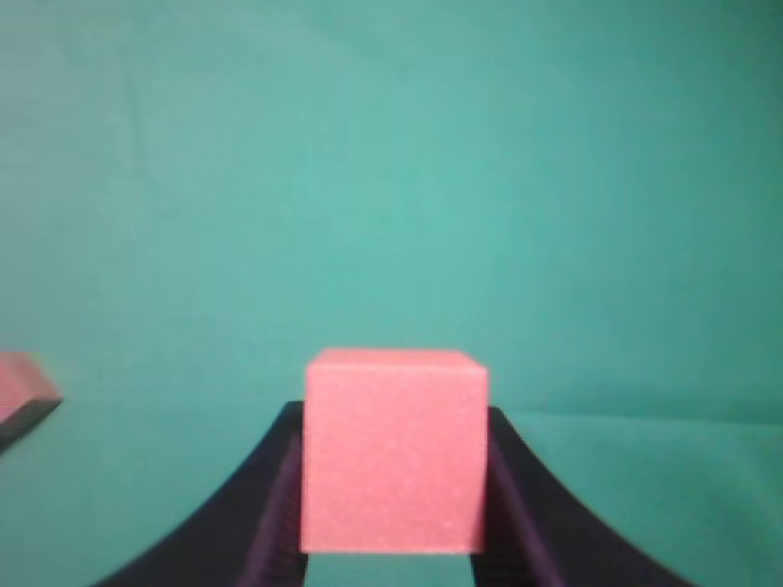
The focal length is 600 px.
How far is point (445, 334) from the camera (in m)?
0.312
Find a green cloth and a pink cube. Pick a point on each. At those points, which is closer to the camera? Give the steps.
Green cloth: at (534, 186), depth ~ 33.0 cm
Pink cube: at (395, 418), depth ~ 9.9 cm
Compare the depths: 9.9 < 33.0
Closer: pink cube
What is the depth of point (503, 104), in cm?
34.1
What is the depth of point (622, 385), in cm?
30.8
